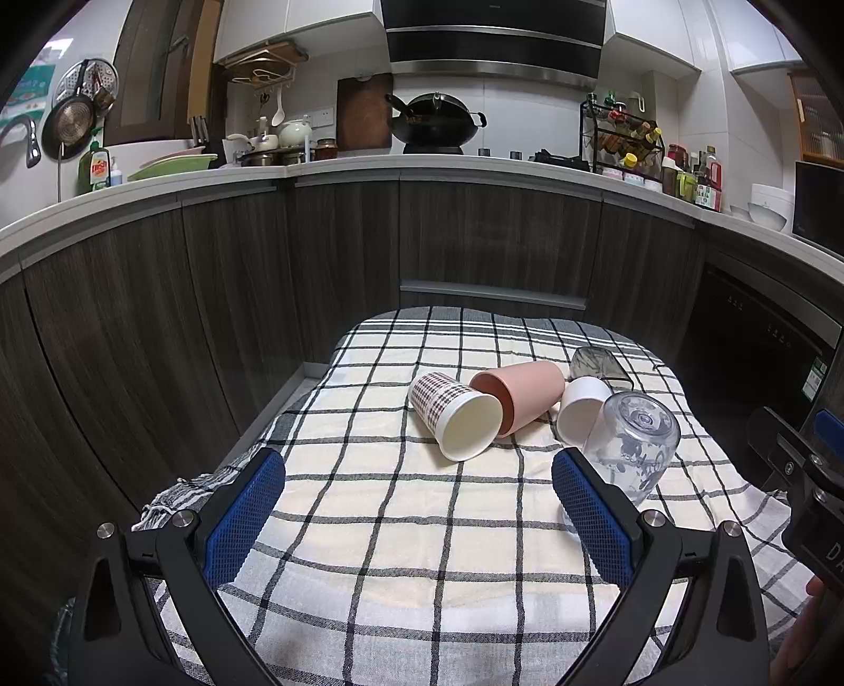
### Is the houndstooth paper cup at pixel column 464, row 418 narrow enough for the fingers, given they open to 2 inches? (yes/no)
No

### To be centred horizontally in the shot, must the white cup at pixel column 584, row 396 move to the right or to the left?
Left

